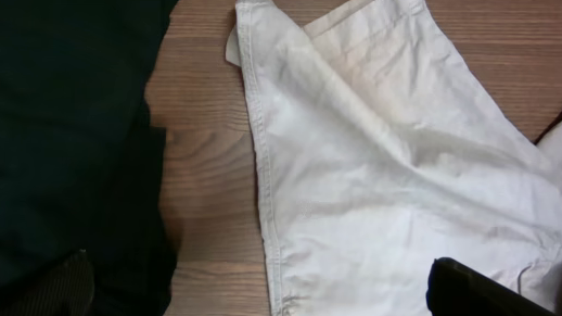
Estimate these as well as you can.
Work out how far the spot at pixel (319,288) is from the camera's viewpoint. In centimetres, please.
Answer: 35.1 cm
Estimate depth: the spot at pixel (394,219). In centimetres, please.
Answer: 35.5 cm
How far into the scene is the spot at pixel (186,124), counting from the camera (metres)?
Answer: 0.331 m
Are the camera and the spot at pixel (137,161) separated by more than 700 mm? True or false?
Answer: false
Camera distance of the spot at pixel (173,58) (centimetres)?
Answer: 32.7 cm
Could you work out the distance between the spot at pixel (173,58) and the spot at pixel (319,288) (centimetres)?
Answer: 26.4 cm
